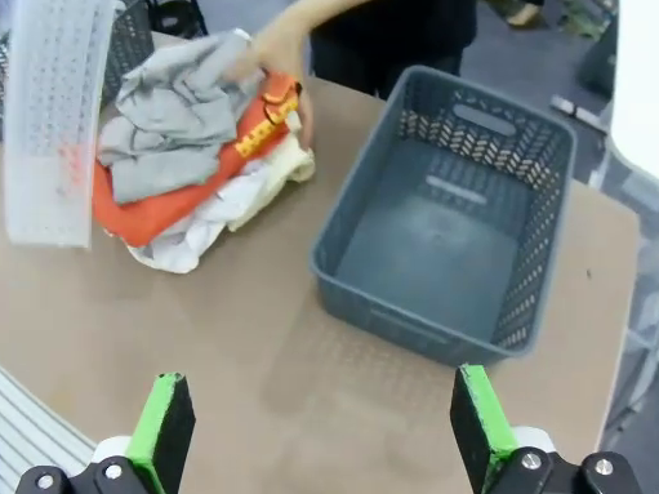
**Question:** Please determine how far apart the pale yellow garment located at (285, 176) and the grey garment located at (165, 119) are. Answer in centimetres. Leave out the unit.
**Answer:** 15.6

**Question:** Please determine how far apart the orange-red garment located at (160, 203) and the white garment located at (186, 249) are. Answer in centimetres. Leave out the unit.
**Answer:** 7.2

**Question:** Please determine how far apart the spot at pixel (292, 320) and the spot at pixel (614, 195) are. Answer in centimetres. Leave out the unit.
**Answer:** 163.2

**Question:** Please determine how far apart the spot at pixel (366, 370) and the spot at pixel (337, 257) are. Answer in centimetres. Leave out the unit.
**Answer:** 13.2

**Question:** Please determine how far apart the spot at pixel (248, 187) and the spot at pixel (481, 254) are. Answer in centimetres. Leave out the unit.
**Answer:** 29.4

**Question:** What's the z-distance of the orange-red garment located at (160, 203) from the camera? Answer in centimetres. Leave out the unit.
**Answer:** 48.3

